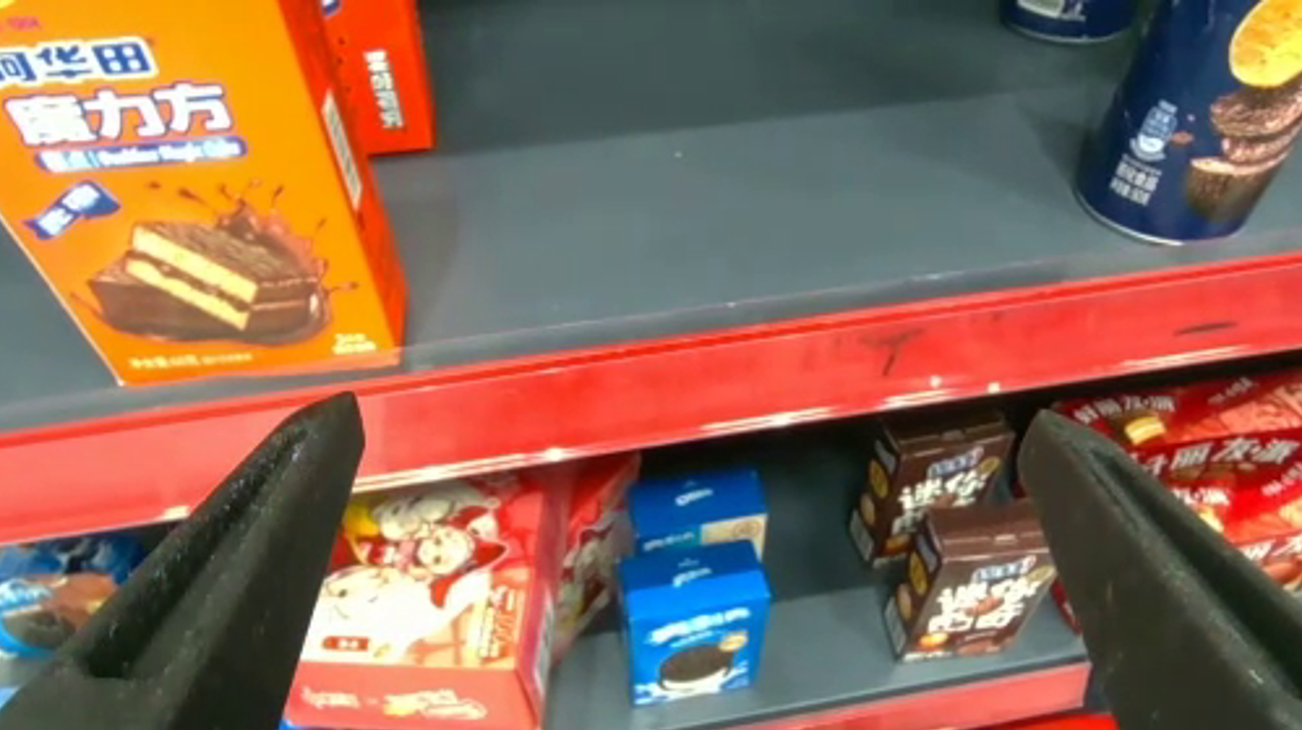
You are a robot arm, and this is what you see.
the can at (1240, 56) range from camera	28.0cm
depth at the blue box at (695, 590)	57.1cm
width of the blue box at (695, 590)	9.8cm
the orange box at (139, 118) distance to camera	22.8cm
